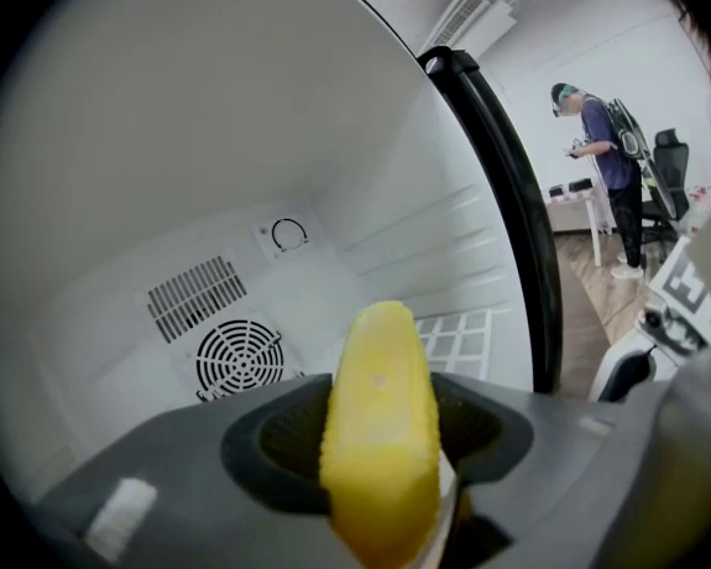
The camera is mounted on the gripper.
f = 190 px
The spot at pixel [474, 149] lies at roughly 12.3 cm from the camera.
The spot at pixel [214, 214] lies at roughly 16.7 cm from the camera.
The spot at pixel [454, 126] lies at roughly 11.8 cm from the camera.
